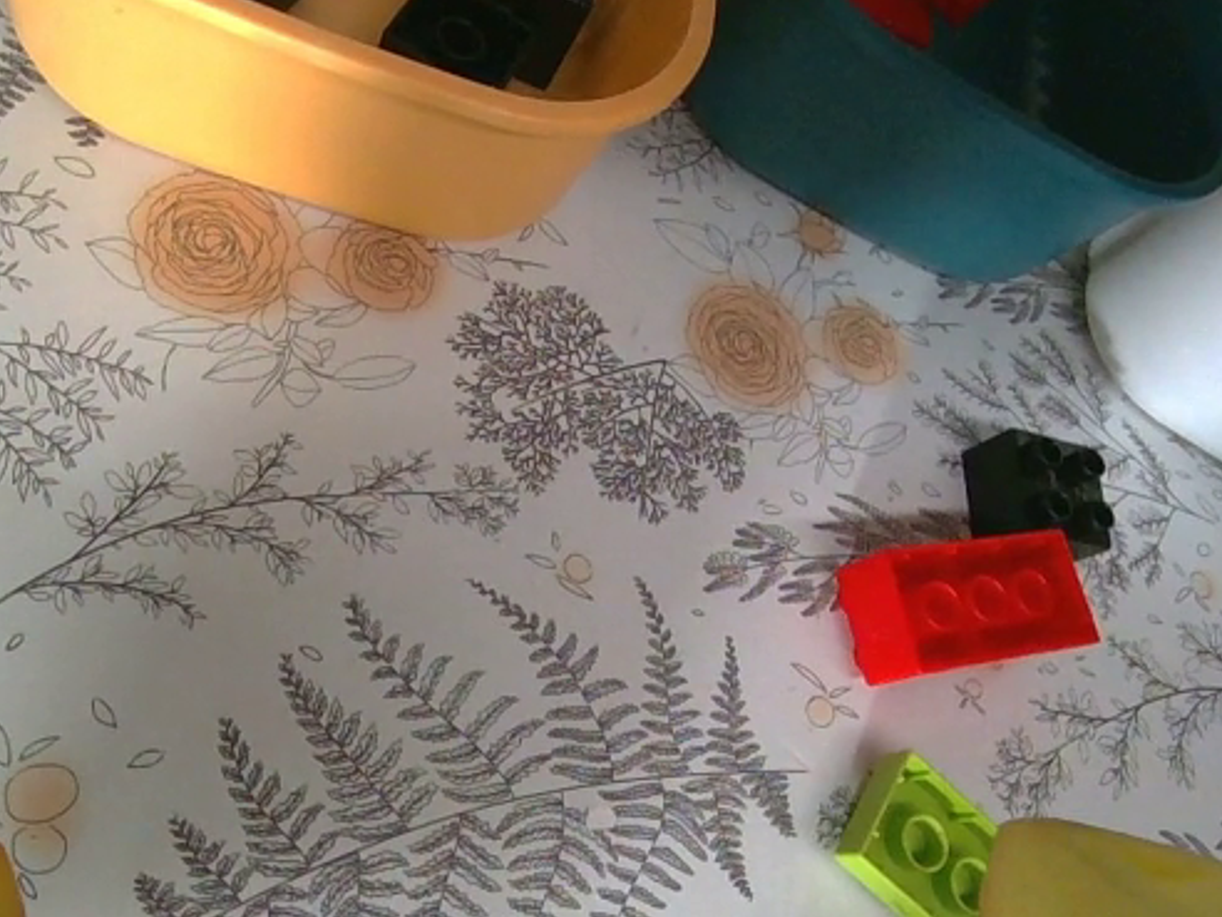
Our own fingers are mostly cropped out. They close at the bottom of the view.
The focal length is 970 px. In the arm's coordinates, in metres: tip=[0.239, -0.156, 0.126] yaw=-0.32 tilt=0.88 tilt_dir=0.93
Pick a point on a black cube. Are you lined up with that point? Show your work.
Black cube: at (1041, 488)
Where the gripper would land if lowered straight down: (298, 895)
Gap right in the image ≈ 0.199 m
Gap up in the image ≈ 0.105 m
Image right, in the arm's axes = (cos(yaw), sin(yaw)) = (cos(-0.32), sin(-0.32)) = (0.949, -0.315)
Image up, in the arm's axes = (-sin(yaw), cos(yaw)) = (0.315, 0.949)
Move = gap right × image right + gap up × image up = 0.199 × (0.949, -0.315) + 0.105 × (0.315, 0.949) = (0.222, 0.037) m
Goal = tip + move = (0.239, -0.156) + (0.222, 0.037) = (0.461, -0.119) m
Distance to move = √(0.222² + 0.037²) = 0.225 m
Lined up (within 0.02 m)? 0.225 ≥ 0.02, so no
